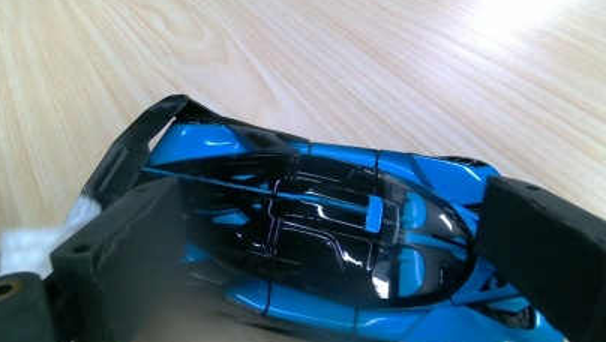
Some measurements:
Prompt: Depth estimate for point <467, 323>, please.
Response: 3.3 in

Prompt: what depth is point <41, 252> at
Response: 4.8 in

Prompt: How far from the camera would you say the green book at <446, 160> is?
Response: Not in this picture

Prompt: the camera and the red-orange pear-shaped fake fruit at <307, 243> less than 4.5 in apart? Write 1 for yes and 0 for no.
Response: No red-orange pear-shaped fake fruit in view

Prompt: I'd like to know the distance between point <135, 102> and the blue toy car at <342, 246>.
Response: 5.5 in

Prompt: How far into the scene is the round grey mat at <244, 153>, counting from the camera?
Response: Round grey mat not visible

